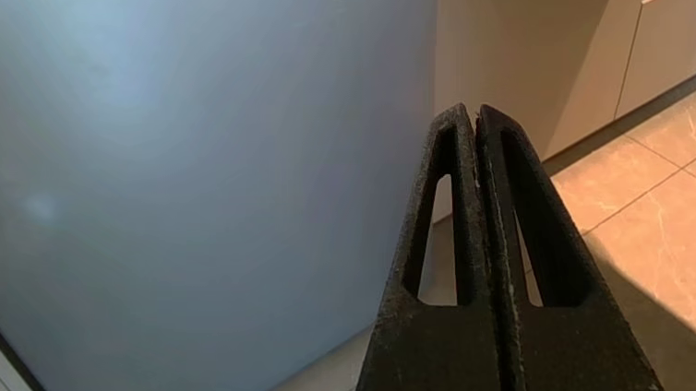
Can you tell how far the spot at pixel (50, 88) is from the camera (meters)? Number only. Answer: 0.594
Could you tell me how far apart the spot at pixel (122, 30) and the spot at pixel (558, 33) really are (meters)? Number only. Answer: 0.803
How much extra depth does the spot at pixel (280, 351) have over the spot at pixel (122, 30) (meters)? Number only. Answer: 0.435
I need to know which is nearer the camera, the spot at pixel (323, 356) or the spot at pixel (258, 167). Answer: spot at pixel (258, 167)
